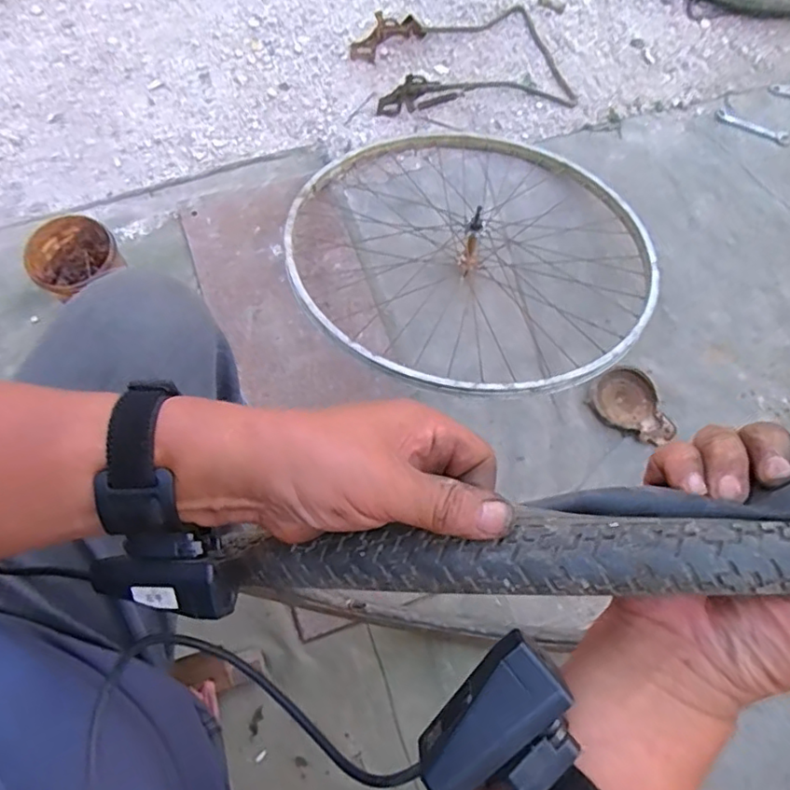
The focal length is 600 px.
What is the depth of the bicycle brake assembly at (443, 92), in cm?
119.5
